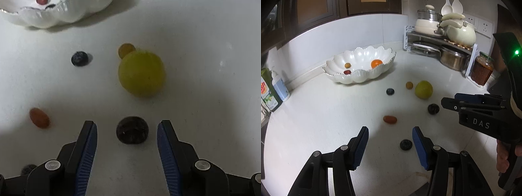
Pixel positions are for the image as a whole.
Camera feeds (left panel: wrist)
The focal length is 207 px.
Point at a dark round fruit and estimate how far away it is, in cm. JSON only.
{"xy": [132, 130], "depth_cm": 17.5}
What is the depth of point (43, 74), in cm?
26.1
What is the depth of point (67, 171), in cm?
7.5
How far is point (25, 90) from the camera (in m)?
0.246
